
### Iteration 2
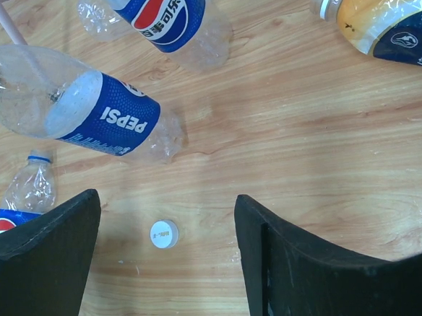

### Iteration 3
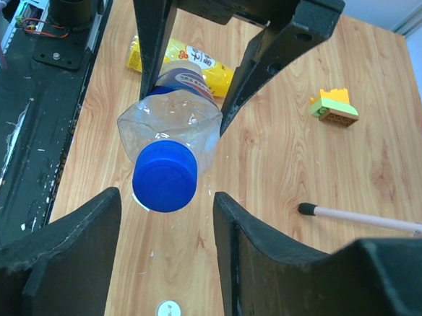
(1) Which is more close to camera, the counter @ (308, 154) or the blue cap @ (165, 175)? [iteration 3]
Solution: The blue cap is in front.
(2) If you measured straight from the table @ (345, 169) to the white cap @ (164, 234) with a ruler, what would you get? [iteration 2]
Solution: Somewhere around 18.6cm.
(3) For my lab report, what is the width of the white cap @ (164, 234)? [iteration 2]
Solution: Approximately 3.2cm.
